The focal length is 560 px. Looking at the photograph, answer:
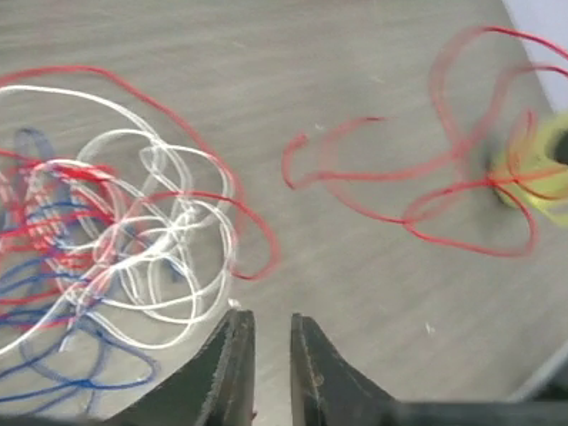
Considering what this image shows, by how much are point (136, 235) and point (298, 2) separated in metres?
0.267

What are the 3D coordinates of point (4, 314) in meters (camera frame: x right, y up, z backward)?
(-0.152, -0.055, -0.301)

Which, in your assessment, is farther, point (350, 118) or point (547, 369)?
point (547, 369)

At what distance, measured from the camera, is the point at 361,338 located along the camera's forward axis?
0.425 m

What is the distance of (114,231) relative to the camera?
348mm

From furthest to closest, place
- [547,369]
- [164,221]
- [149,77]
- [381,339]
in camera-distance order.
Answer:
[547,369], [381,339], [149,77], [164,221]

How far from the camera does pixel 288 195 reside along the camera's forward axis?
16.93 inches

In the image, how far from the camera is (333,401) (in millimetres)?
82

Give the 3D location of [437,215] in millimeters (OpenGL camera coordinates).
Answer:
(140, -3, -514)

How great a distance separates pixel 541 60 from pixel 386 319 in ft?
1.460

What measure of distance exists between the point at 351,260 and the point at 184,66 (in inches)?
7.61

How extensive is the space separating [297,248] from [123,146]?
14.3cm

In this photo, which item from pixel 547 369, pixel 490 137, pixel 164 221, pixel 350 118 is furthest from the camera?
pixel 490 137

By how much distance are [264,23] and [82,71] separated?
16.6cm

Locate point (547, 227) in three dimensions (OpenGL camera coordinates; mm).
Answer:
(285, -16, -604)

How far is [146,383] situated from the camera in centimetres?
32.9

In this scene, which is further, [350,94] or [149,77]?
[350,94]

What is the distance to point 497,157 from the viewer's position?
56.7 centimetres

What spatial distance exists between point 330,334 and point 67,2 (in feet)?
0.959

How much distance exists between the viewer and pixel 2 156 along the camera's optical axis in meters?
0.327

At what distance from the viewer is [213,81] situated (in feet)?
1.398

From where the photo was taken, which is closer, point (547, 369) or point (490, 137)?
point (547, 369)

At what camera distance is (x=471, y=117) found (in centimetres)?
58.9
